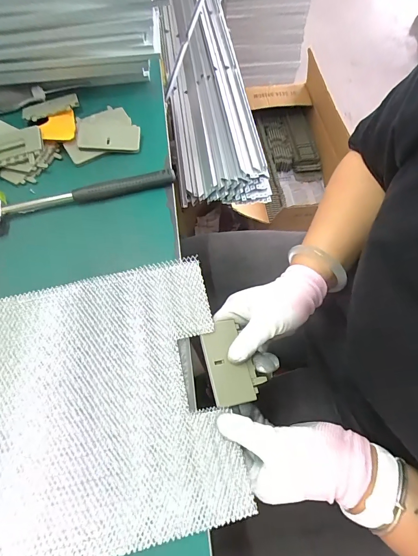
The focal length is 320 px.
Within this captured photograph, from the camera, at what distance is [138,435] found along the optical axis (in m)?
0.293

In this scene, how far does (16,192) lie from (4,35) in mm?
194

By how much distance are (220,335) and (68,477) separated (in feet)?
0.612

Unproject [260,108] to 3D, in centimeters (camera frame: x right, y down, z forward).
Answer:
(17.1, -56.5, 106.6)

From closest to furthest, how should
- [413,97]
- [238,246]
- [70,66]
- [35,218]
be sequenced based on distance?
[413,97] < [35,218] < [70,66] < [238,246]

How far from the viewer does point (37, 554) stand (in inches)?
9.83

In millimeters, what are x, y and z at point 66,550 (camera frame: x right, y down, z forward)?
(-111, 213, 250)

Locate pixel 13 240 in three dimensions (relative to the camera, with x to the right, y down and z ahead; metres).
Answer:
(-0.251, -0.048, 0.412)

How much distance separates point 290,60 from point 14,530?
70.29 inches

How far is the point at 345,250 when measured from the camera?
37.5 centimetres

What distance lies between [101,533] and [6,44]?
559 mm

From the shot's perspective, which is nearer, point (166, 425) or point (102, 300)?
point (166, 425)

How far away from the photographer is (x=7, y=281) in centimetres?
41.8

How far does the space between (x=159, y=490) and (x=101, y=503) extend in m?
0.048

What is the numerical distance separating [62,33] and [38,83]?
105 millimetres

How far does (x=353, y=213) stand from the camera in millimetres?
377

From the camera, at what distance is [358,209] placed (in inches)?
14.80

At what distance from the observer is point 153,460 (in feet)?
0.931

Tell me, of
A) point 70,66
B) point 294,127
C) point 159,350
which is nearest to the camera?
point 159,350

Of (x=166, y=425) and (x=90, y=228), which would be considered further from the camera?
(x=90, y=228)

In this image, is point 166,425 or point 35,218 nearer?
point 166,425

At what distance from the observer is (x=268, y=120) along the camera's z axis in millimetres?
1129

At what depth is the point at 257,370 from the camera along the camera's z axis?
13.42 inches
